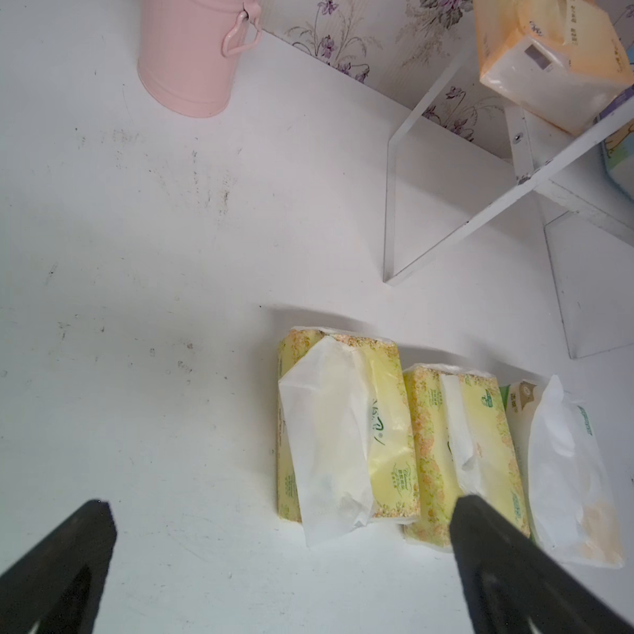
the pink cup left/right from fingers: Left by 7.5 cm
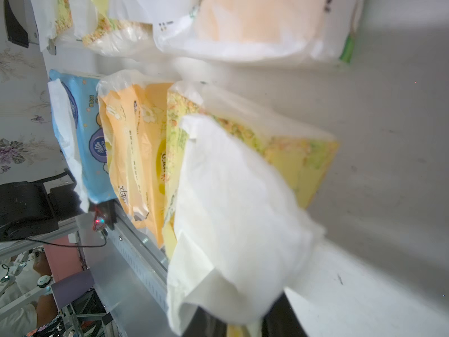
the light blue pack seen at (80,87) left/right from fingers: Left by 15.8 cm
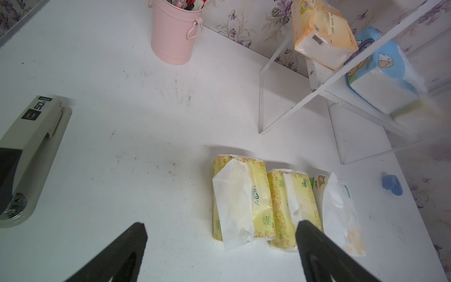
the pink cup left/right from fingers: Left by 8.4 cm
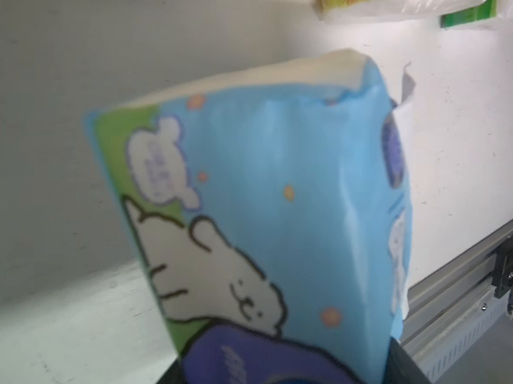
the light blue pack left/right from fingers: Left by 0.5 cm
